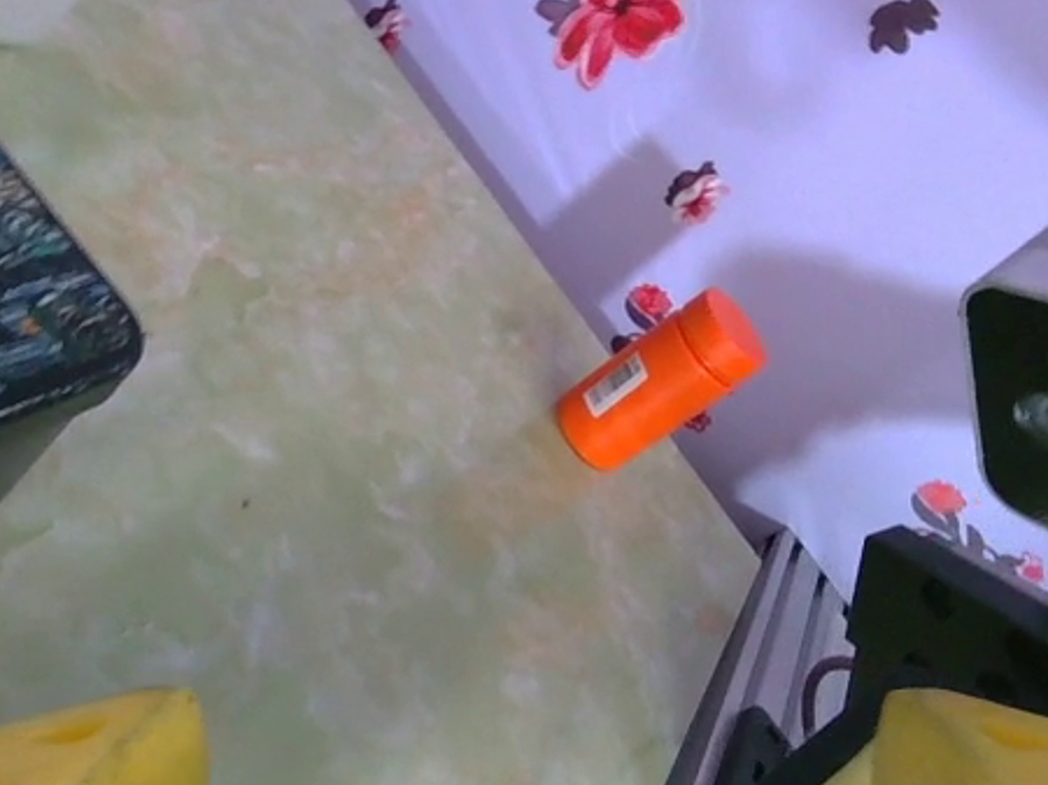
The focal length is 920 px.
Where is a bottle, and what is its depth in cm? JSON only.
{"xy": [702, 350], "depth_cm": 46.8}
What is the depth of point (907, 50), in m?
0.578
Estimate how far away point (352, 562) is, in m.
0.342
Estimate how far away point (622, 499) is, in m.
0.525
